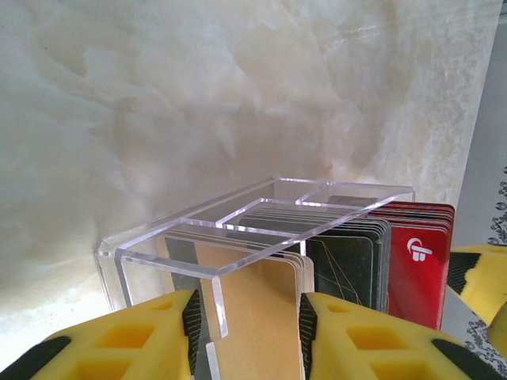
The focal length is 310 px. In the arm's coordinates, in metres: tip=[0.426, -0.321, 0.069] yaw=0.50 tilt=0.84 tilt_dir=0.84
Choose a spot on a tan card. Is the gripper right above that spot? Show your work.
Tan card: pixel (261, 328)
Going straight down, the gripper lands at: (225, 292)
Gap right in the image ≈ 0.009 m
Gap up in the image ≈ -0.014 m
Image right, in the arm's axes = (cos(yaw), sin(yaw)) = (cos(0.50), sin(0.50)) = (0.878, 0.479)
Image up, in the arm's axes = (-sin(yaw), cos(yaw)) = (-0.479, 0.878)
Move = gap right × image right + gap up × image up = 0.009 × (0.878, 0.479) + (-0.014) × (-0.479, 0.878) = (0.015, -0.008) m
Goal = tip + move = (0.426, -0.321) + (0.015, -0.008) = (0.441, -0.329) m
Length of the move = √(0.015² + (-0.008)²) = 0.017 m
Lined up (within 0.02 m)? 0.017 < 0.02, so yes
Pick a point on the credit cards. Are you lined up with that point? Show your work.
Credit cards: pixel (356, 270)
Going straight down, the gripper lands at: (225, 292)
Gap right in the image ≈ 0.040 m
Gap up in the image ≈ 0.002 m
Image right, in the arm's axes = (cos(yaw), sin(yaw)) = (cos(0.50), sin(0.50)) = (0.878, 0.479)
Image up, in the arm's axes = (-sin(yaw), cos(yaw)) = (-0.479, 0.878)
Move = gap right × image right + gap up × image up = 0.040 × (0.878, 0.479) + 0.002 × (-0.479, 0.878) = (0.034, 0.021) m
Goal = tip + move = (0.426, -0.321) + (0.034, 0.021) = (0.460, -0.300) m
Length of the move = √(0.034² + 0.021²) = 0.040 m
Lined up (within 0.02 m)? 0.040 ≥ 0.02, so no
